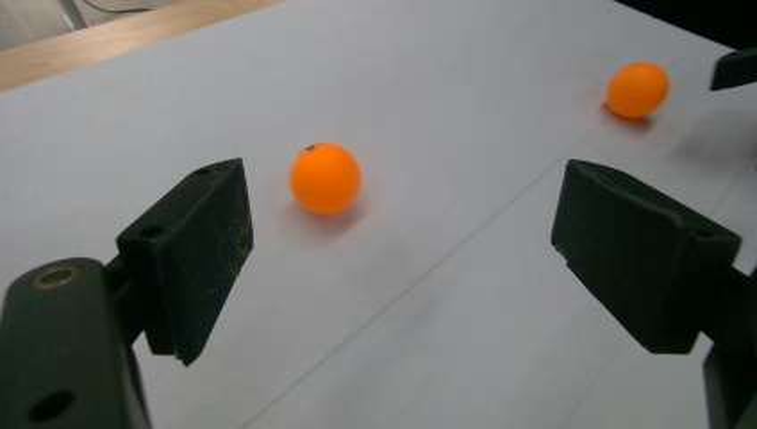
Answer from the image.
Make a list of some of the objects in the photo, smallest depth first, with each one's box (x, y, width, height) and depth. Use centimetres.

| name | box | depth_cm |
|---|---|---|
| orange ball | [289, 143, 72, 71] | 20.3 |
| orange ball | [607, 63, 63, 57] | 28.3 |

